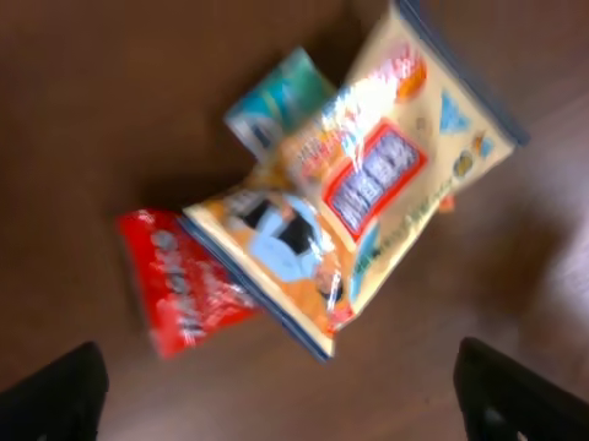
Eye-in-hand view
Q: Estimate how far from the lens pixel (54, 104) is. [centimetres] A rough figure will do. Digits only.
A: 31
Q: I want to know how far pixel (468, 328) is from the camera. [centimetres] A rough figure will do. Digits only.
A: 35
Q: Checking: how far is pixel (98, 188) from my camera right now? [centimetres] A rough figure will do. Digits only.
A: 32
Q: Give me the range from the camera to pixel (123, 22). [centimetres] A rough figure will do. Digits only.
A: 31
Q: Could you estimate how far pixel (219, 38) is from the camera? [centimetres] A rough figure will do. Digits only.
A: 31
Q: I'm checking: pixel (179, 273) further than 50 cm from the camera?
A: no
